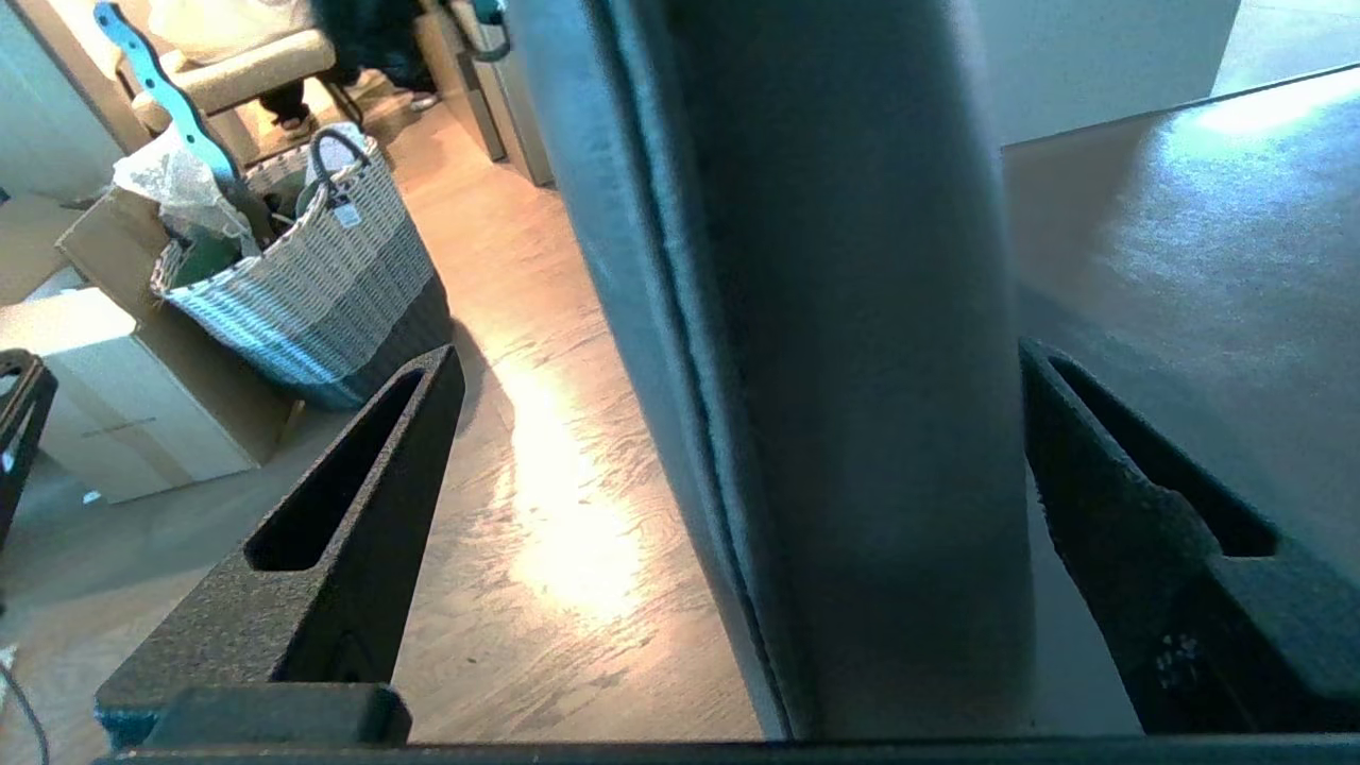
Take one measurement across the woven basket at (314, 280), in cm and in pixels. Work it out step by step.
Physical size ≈ 37.6 cm
Edge pixels: (225, 345), (408, 214)
Apparent size = √((408 − 225)² + (345 − 214)²) = 225 px
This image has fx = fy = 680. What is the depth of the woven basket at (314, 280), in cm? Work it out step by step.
Depth = focal length × physical size ÷ apparent size = 680 × 37.6 ÷ 225 = 113.6 cm
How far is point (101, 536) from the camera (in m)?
1.135
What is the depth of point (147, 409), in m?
1.061
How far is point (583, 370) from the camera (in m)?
1.237
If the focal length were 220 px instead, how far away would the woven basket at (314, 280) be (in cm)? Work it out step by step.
Depth = focal length × physical size ÷ apparent size = 220 × 37.6 ÷ 225 = 36.8 cm
